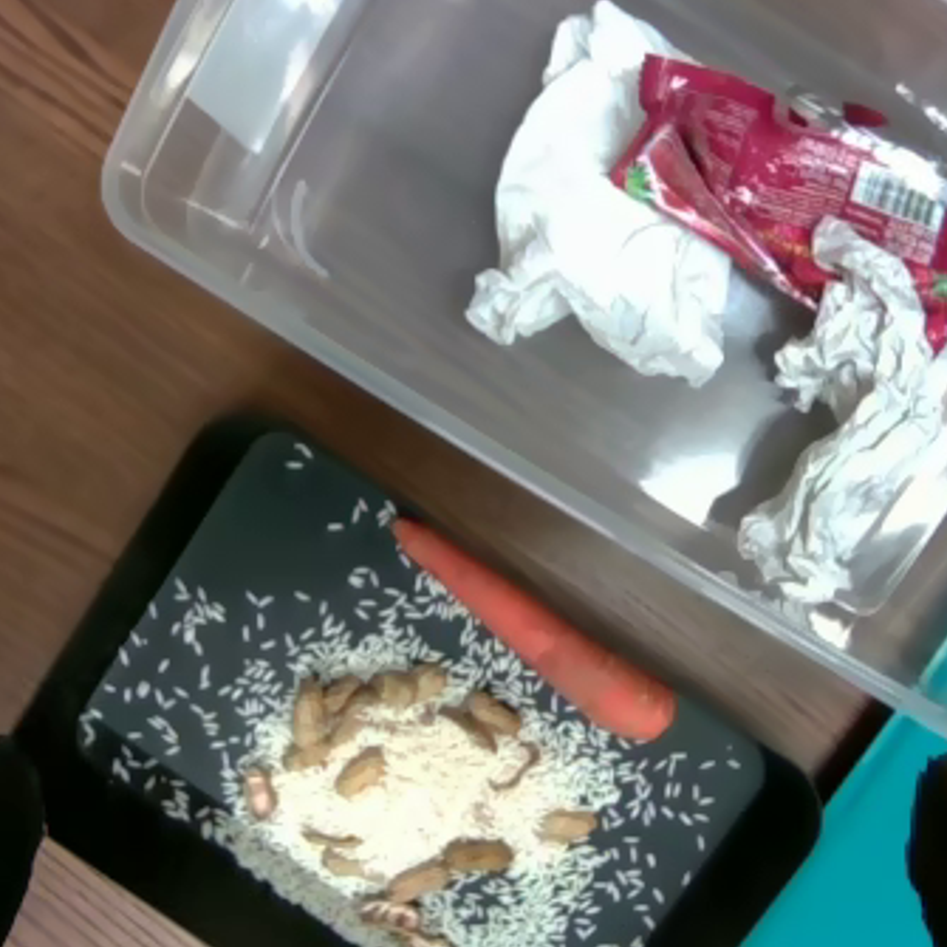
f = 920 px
Distance, please: fingertips to the black tray at (x=182, y=563). Roughly is fine. Reply in plain English.
From the fingertips, the distance to the black tray at (x=182, y=563) comes to 31 cm.
